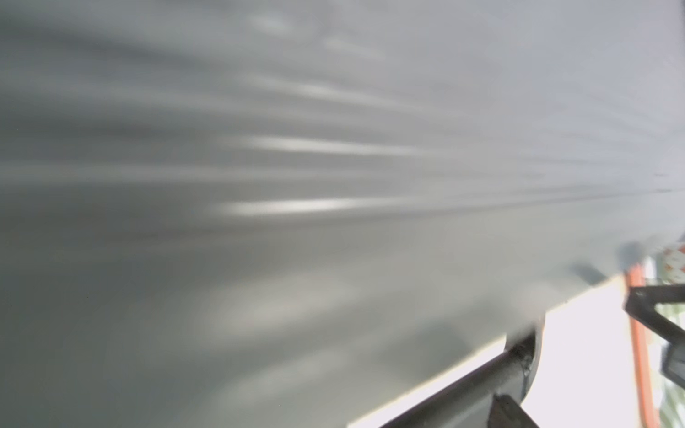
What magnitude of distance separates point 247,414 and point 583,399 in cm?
30.4

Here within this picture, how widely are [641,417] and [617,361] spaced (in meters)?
0.091

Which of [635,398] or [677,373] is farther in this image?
[635,398]

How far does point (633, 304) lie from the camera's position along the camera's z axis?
15.4 centimetres

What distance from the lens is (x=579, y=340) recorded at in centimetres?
24.5

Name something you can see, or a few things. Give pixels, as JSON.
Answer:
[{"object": "bar", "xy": [444, 409]}]

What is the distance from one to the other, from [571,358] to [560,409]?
0.041m

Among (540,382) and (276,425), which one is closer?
(276,425)

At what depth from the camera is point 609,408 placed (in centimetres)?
26.5

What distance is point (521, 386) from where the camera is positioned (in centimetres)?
12.7

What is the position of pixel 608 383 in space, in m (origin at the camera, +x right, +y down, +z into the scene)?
(0.264, 0.157, 0.270)

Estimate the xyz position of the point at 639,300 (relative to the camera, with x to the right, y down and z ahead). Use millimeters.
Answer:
(166, 45, 152)

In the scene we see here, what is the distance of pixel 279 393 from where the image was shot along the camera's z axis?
0.249ft

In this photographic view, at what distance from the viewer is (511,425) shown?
70mm

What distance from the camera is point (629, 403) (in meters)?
0.293

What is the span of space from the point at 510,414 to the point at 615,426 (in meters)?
0.337

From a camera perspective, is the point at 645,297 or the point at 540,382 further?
the point at 540,382

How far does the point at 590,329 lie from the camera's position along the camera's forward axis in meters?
0.258
